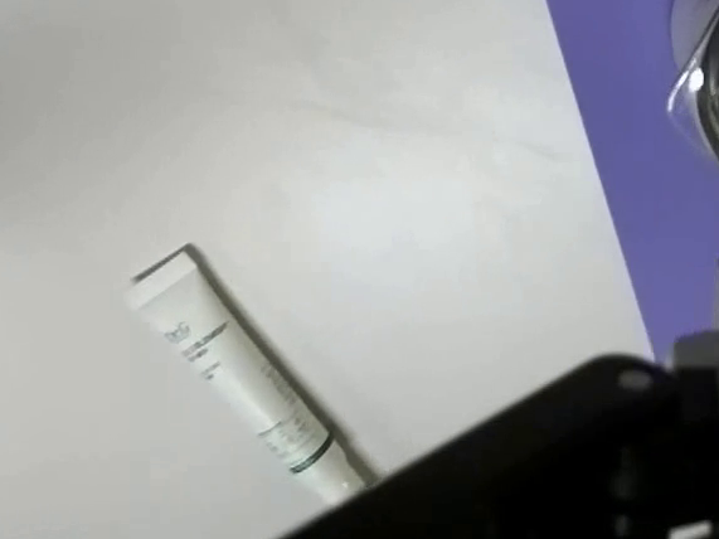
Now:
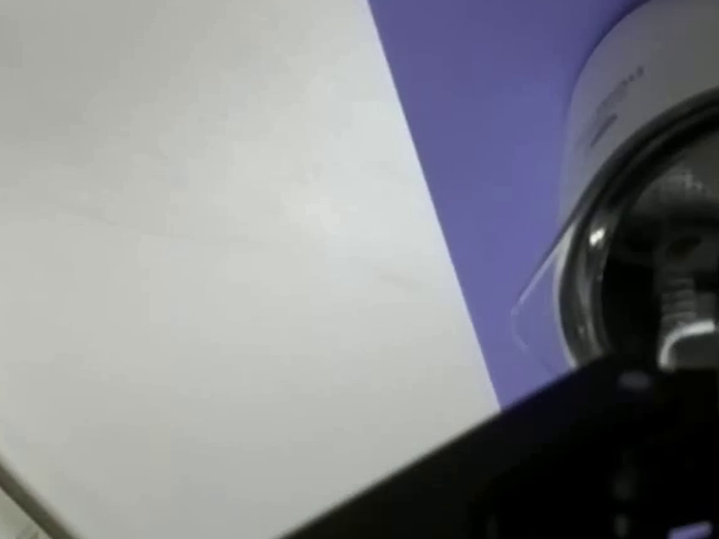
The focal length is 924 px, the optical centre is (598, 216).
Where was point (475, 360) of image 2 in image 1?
[606, 224]
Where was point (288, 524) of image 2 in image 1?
[459, 359]
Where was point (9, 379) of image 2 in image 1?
[256, 246]
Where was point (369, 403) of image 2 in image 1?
[522, 255]
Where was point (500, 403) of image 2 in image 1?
[621, 250]
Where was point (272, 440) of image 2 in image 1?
[449, 288]
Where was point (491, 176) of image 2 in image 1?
[614, 68]
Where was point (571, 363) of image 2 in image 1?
[701, 137]
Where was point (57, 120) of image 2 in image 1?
[304, 41]
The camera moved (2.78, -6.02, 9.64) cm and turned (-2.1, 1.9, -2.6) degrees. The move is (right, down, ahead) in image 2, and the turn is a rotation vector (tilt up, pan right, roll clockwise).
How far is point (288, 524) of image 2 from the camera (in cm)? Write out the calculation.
In image 1: (459, 359)
Lens distortion: small
With the camera's turn undone = (459, 359) rotated by (2.1, -1.9, 2.6) degrees = (423, 318)
Parallax in y = 318 − 524 = -206 px
Pixels from centre = 318 − 216 = 102 px
Depth = (focal length × move down − pixels from centre × move ahead) ÷ parallax = (924 × (-6.02) − 102 × 9.64) ÷ (-206) = (-5562.48 − 983.28) ÷ (-206) = -6545.76 ÷ (-206) = 31.8 cm
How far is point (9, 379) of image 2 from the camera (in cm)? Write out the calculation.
In image 1: (256, 246)
Lens distortion: small
With the camera's turn undone = (256, 246) rotated by (2.1, -1.9, 2.6) degrees = (221, 196)
Parallax in x = 221 − 9 = 212 px
Pixels from centre = 221 − 598 = -377 px
Depth = (focal length × move right − pixels from centre × move ahead) ÷ parallax = (924 × 2.78 − (-377) × 9.64) ÷ 212 = (2568.72 − (-3634.28)) ÷ 212 = 6203 ÷ 212 = 29.3 cm
